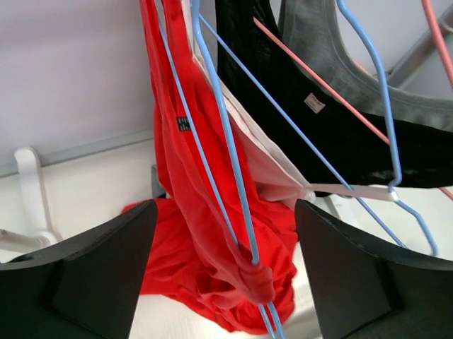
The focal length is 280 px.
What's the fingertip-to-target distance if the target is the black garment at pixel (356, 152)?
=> 7.9 in.
